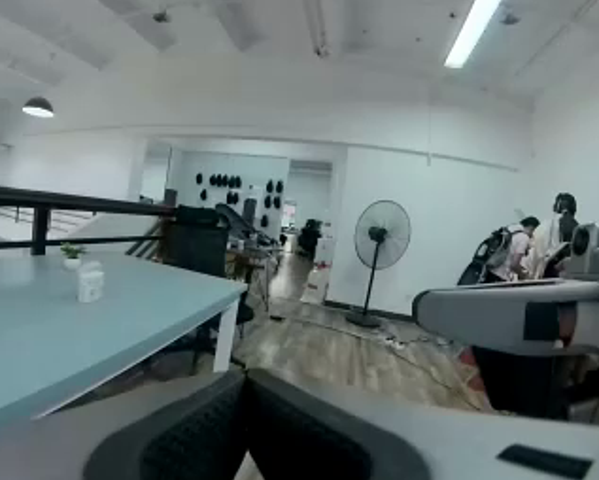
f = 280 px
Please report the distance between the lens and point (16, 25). 226.2cm
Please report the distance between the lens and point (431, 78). 352.3cm
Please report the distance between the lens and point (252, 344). 225.0cm
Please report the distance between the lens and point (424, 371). 236.0cm
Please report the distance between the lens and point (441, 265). 357.7cm
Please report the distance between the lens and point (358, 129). 367.3cm
